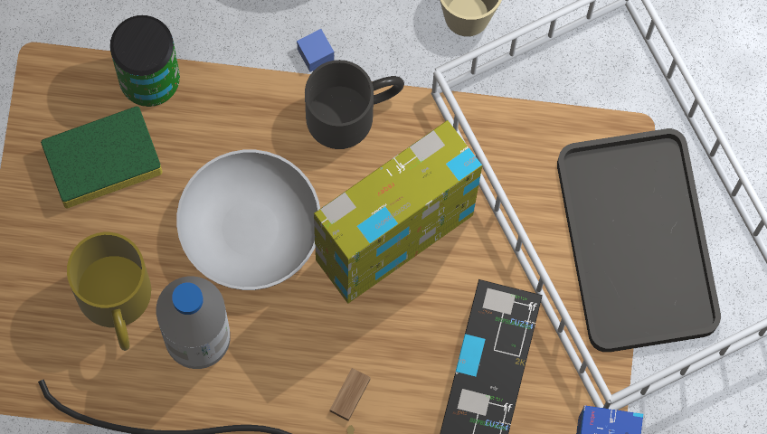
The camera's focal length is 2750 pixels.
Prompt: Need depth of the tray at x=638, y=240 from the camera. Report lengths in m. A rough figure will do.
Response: 2.9 meters

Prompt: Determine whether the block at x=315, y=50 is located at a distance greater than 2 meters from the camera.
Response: yes

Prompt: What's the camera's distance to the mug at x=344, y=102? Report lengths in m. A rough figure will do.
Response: 3.0 meters

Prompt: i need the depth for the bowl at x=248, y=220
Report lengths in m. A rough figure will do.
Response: 2.9 meters

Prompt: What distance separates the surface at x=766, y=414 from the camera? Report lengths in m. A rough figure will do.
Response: 2.9 meters

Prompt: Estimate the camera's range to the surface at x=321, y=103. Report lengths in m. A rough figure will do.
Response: 3.0 meters

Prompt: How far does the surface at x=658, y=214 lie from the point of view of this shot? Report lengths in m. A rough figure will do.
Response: 2.9 meters

